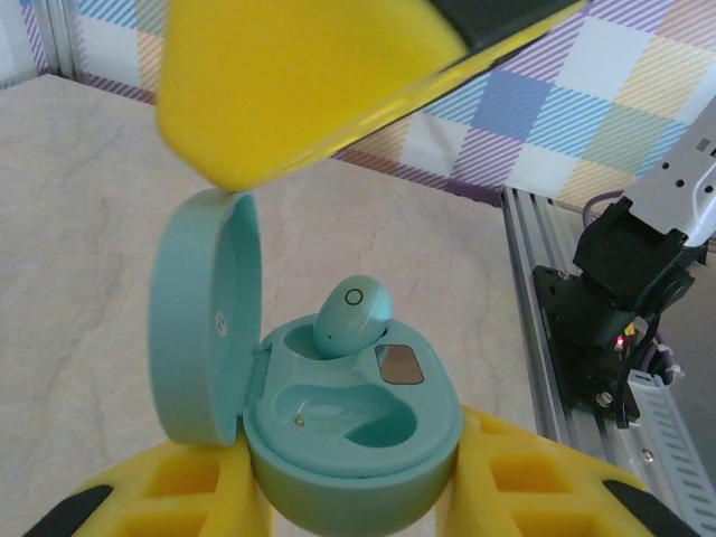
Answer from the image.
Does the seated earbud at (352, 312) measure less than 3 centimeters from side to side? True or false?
True.
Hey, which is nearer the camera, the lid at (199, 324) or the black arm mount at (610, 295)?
Should be the lid.
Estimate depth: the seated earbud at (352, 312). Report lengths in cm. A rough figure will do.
Around 9 centimeters.
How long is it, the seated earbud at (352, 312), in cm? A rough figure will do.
Best guess, 2 centimeters.
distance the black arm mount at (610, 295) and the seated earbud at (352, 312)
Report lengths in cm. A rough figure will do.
approx 39 centimeters
